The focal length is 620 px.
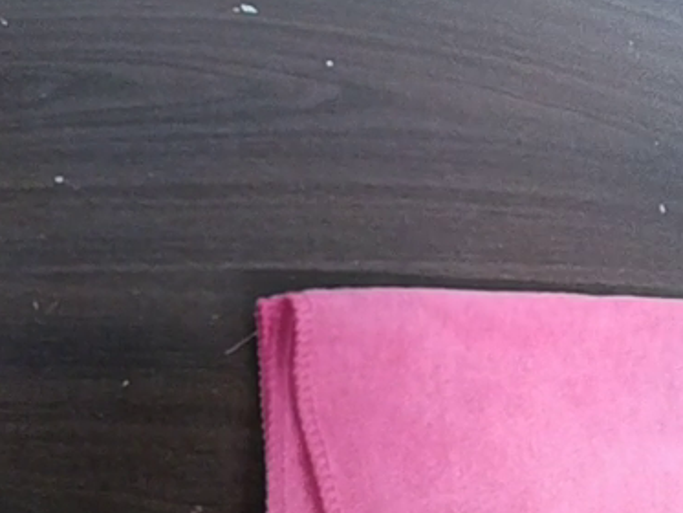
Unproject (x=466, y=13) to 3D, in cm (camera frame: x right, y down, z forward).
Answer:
(7.9, -14.8, 35.6)

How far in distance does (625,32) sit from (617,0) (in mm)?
45

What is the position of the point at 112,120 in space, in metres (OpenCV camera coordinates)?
(-0.098, -0.060, 0.249)

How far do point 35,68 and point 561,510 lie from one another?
11.44 inches

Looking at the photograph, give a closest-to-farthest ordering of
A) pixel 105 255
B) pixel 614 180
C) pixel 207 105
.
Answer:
pixel 105 255 → pixel 207 105 → pixel 614 180

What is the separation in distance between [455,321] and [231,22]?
0.189 metres

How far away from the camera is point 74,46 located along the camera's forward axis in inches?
10.44

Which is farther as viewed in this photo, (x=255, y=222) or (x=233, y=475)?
(x=255, y=222)

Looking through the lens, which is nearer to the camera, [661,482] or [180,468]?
[180,468]

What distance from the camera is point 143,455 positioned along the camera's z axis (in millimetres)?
188

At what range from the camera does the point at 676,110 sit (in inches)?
14.85

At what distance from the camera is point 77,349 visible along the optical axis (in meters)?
0.198

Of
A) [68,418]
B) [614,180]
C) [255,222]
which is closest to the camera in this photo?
[68,418]

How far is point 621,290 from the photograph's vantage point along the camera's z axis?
0.281 meters

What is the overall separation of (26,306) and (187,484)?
0.284 feet

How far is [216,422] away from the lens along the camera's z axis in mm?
200

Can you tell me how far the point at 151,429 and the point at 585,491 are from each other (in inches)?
6.31

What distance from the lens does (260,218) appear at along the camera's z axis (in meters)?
0.244

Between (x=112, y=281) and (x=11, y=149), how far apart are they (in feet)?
0.257

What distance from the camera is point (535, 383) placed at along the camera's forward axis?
22.4 cm

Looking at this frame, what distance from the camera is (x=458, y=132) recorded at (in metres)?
0.299

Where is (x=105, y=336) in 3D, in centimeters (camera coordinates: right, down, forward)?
(-8.3, 2.8, 20.3)

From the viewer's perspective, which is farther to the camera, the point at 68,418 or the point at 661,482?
the point at 661,482
